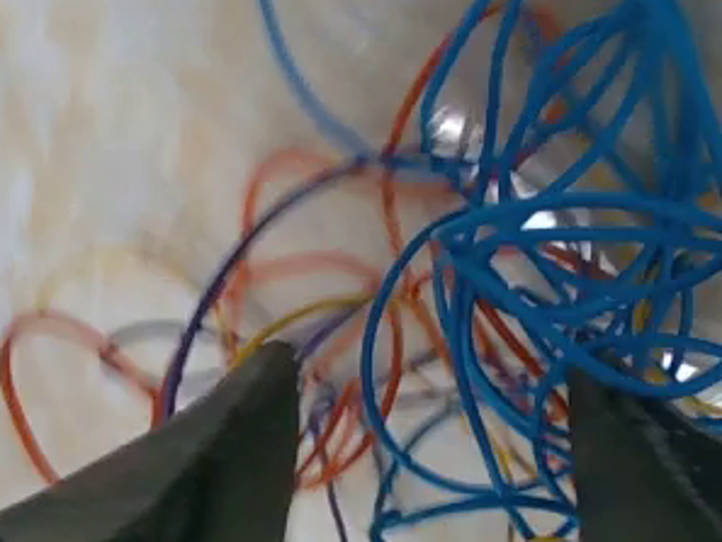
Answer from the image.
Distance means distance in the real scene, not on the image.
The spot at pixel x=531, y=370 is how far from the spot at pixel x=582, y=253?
3.0 centimeters

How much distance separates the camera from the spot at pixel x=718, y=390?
16.2 centimeters

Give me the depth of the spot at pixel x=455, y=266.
16.6 centimeters

